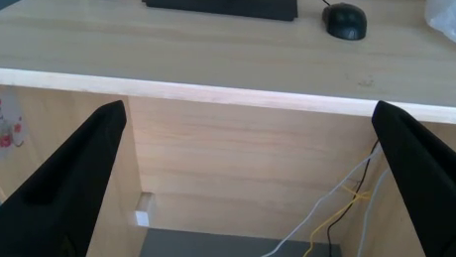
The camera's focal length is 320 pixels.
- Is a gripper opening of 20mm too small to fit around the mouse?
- yes
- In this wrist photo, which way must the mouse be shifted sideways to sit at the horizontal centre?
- left
